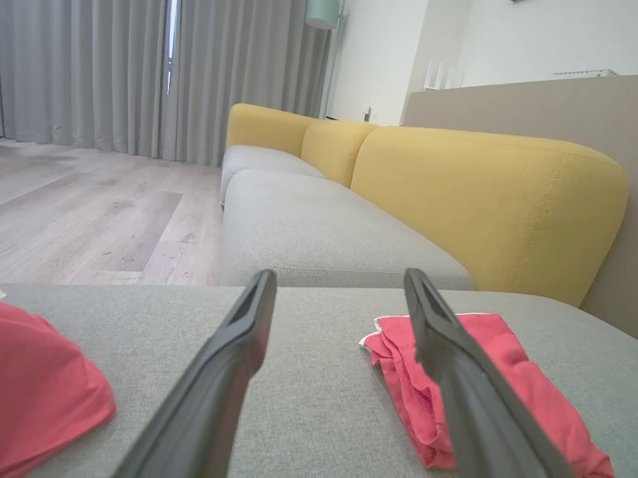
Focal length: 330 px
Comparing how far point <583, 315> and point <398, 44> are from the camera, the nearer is point <583, 315>.
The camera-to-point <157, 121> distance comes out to 3.25 m.
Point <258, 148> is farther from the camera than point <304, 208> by 1.61 m.
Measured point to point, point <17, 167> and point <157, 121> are 1.36 m apart.
